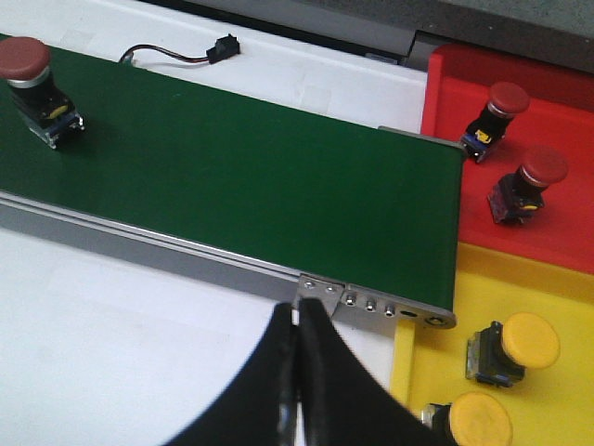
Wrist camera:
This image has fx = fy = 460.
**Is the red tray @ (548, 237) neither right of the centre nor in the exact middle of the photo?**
no

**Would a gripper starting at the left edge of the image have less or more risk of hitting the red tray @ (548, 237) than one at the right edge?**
less

